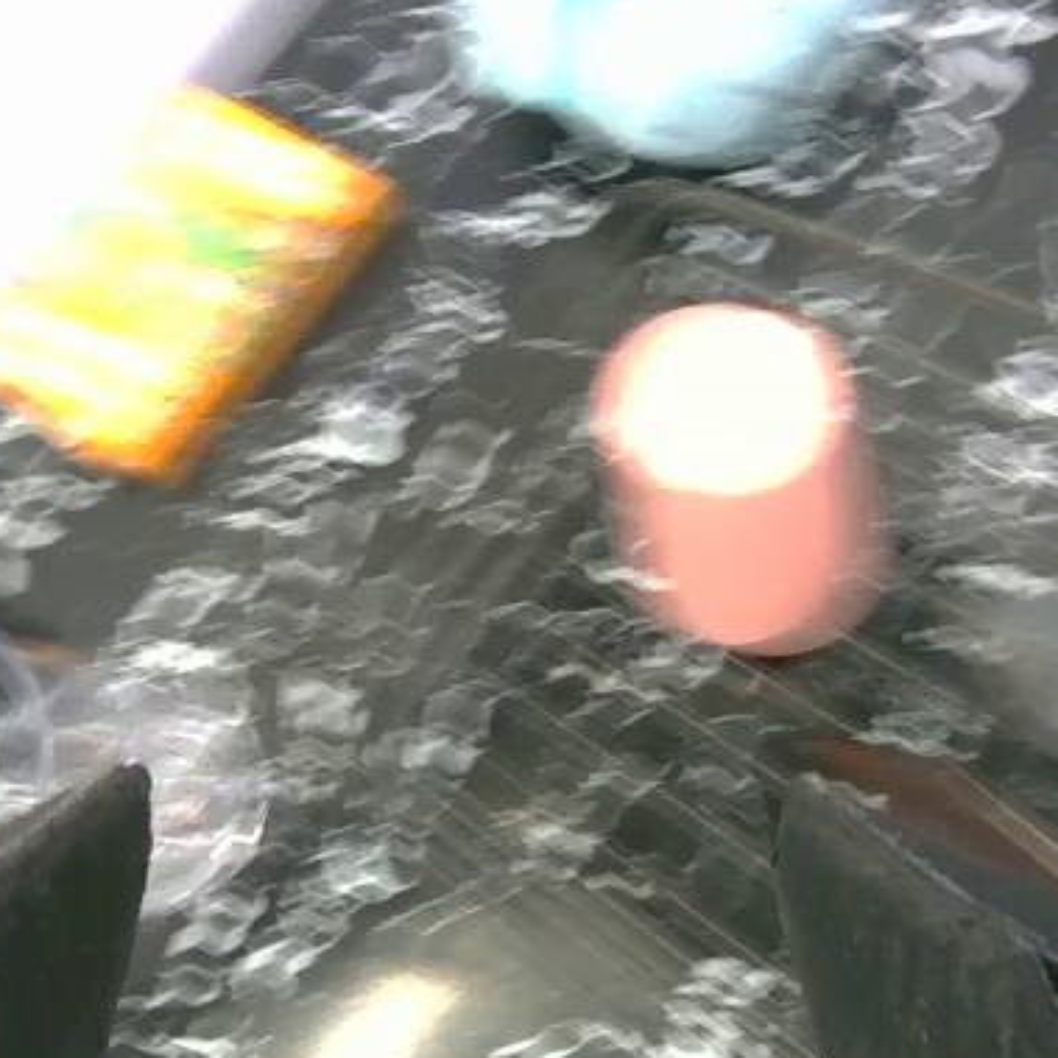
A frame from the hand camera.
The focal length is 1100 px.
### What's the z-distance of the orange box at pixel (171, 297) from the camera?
Approx. 58.6 centimetres.

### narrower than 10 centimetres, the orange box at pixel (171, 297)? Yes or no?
No.

